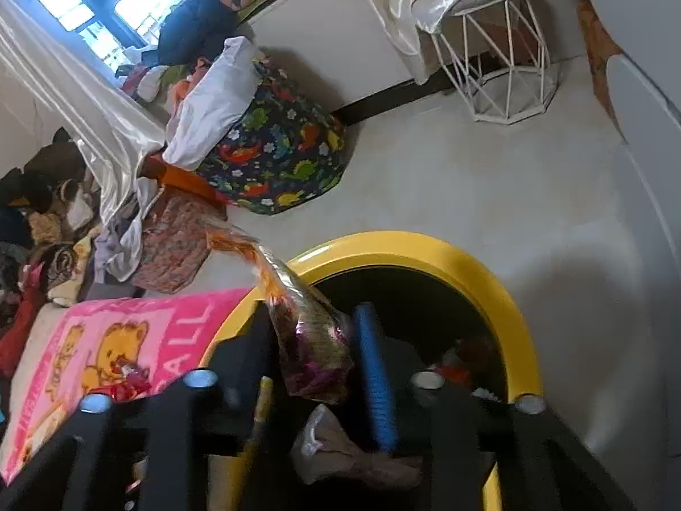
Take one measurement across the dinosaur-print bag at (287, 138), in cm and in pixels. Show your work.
True size ≈ 48.6 cm
Edges: (249, 209), (308, 100)
Size in the image = sqrt((308 - 249)^2 + (209 - 100)^2) = 124 px
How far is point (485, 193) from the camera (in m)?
0.873
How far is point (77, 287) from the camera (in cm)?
148.7
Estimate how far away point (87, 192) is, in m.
1.618
